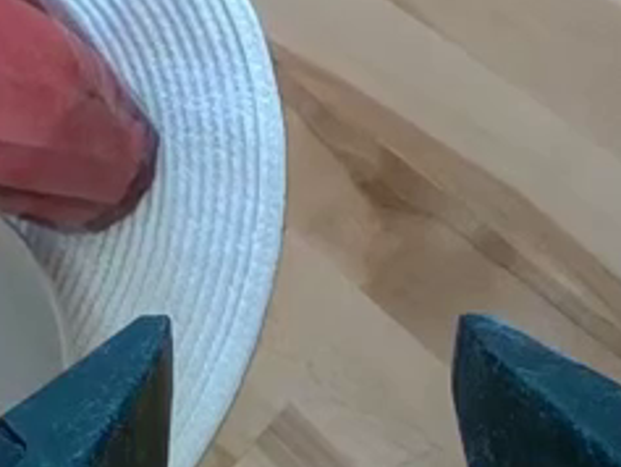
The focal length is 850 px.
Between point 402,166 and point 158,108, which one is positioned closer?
point 402,166

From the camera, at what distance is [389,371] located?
287 mm

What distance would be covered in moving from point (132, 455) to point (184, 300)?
0.233 m

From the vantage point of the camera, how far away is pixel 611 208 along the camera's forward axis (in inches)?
11.12

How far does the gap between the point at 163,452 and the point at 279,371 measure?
19.9 centimetres

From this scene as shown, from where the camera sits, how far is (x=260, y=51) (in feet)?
1.081

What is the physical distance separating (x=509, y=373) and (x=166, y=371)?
0.125 ft

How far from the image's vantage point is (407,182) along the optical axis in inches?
11.94

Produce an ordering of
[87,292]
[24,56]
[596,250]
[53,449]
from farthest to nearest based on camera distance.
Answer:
1. [87,292]
2. [596,250]
3. [24,56]
4. [53,449]

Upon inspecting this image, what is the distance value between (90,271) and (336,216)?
0.098m

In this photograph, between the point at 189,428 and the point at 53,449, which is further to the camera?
the point at 189,428

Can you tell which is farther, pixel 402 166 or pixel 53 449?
pixel 402 166

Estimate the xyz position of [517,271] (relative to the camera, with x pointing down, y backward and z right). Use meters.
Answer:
(0.012, -0.285, 0.067)

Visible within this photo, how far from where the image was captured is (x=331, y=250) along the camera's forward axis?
0.304 metres

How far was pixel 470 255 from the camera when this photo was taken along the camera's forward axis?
290mm

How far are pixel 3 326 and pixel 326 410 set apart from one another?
0.132 metres

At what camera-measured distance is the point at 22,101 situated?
237 millimetres

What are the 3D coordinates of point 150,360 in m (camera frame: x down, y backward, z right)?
(0.013, -0.089, -0.017)

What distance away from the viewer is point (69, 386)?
81 millimetres

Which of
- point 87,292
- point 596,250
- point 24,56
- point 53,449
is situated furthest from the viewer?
point 87,292

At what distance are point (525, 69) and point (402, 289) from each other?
0.290 feet

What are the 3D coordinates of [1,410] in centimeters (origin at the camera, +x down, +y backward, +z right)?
(6.7, -31.8, -11.7)

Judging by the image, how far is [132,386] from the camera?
8.2 centimetres
